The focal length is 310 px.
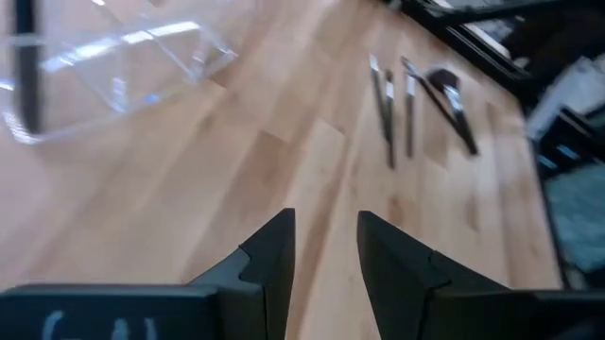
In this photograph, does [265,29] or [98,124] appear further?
[265,29]

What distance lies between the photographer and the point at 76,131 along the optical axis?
0.200 metres

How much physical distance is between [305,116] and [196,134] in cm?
11.0

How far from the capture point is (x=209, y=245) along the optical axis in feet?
0.676

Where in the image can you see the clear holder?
(123, 70)

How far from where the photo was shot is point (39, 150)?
0.185 meters

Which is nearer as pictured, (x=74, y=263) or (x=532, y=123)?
(x=74, y=263)

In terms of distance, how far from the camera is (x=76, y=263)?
6.63 inches

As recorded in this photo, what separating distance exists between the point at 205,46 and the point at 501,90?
1.771 feet

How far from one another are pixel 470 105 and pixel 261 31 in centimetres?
34.4

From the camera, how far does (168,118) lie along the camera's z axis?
23.5 cm

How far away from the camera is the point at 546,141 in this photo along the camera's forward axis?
625mm

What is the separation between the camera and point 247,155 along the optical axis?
25.2cm

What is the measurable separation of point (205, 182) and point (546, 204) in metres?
0.482

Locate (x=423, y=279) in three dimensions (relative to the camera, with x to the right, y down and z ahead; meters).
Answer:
(0.025, 0.022, 0.063)

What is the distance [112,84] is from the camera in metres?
0.226

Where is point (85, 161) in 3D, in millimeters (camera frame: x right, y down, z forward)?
(-140, -8, 194)

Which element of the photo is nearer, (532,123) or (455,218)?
(455,218)
